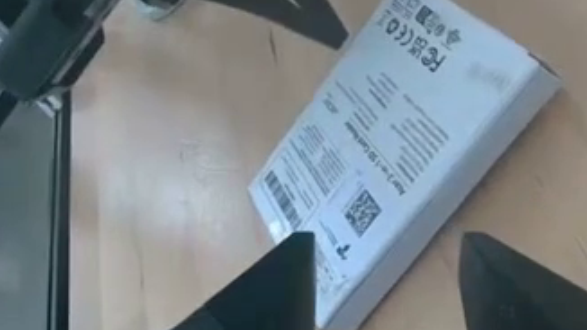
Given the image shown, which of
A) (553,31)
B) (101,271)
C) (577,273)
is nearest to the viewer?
(577,273)

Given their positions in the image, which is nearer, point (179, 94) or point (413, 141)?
point (413, 141)

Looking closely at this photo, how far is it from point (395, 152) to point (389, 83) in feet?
0.094

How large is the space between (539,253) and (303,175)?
3.77 inches

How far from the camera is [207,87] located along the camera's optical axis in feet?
1.160

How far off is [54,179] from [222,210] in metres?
0.253

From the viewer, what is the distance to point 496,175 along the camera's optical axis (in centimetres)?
18.7

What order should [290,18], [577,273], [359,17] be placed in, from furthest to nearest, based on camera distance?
[359,17], [290,18], [577,273]

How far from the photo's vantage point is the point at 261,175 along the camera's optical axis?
0.835ft

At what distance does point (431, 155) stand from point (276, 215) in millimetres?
77

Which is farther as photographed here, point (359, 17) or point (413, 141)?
point (359, 17)

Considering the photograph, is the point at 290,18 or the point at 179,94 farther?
the point at 179,94

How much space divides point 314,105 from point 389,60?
0.043 meters

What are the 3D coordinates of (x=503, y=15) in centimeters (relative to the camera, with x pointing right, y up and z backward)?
(7.6, 5.4, -20.6)

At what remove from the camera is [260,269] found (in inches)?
3.45

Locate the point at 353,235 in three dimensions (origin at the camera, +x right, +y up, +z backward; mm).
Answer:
(21, -24, -197)

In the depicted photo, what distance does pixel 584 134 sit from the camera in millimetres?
168

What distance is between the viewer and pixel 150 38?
445mm

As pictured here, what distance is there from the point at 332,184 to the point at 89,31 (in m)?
0.105

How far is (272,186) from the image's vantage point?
0.245 metres

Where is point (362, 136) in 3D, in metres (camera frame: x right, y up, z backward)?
(0.025, 0.010, -0.211)

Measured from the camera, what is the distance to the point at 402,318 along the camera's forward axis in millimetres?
197

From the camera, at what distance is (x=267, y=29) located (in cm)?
32.4
